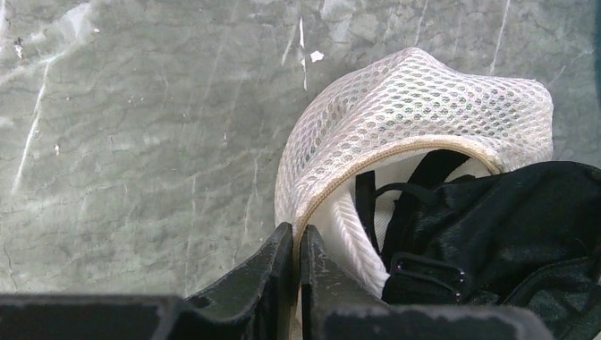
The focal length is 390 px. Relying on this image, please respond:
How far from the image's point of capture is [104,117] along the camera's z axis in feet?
0.60

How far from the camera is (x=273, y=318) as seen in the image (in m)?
0.08

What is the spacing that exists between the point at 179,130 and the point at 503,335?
18.6 cm

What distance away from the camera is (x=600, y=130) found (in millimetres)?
353

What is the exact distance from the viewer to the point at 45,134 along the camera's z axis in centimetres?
17.3

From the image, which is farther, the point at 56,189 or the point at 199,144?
the point at 199,144

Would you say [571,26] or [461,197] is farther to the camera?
[571,26]

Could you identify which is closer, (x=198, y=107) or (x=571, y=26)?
(x=198, y=107)

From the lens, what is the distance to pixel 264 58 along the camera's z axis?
0.22m

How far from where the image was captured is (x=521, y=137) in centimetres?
16.9

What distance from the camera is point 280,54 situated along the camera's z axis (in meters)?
0.22

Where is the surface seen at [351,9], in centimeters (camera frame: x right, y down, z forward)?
(3.2, -9.9, 24.1)

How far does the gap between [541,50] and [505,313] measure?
0.36 meters

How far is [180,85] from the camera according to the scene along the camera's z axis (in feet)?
0.65

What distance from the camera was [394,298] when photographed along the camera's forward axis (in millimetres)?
134

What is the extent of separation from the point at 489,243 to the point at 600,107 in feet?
0.99

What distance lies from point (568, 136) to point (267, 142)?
28.0 centimetres

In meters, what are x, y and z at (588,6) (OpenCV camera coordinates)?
(0.266, -0.151, 0.349)

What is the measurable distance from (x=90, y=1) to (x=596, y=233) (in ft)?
0.82

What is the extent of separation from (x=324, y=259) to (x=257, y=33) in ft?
0.50

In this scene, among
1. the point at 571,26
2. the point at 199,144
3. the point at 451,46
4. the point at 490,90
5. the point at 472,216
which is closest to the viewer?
the point at 472,216

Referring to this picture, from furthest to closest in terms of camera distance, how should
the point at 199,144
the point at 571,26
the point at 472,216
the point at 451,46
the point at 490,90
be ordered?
the point at 571,26
the point at 451,46
the point at 199,144
the point at 490,90
the point at 472,216

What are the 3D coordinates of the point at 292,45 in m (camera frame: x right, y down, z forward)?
(-0.005, -0.071, 0.224)
